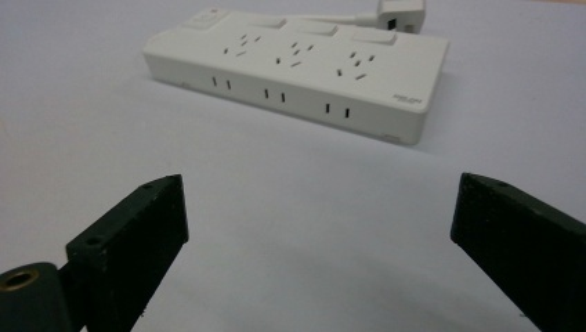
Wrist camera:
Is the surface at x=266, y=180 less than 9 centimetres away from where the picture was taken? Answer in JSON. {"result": false}
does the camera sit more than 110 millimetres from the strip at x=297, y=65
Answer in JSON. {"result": true}
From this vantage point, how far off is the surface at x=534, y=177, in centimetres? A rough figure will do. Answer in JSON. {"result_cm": 15}
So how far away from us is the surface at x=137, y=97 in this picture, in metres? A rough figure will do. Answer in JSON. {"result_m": 0.23}
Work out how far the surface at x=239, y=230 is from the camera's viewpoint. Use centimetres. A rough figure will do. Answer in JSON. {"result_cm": 15}
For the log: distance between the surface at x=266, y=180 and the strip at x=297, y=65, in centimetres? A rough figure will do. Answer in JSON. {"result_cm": 8}
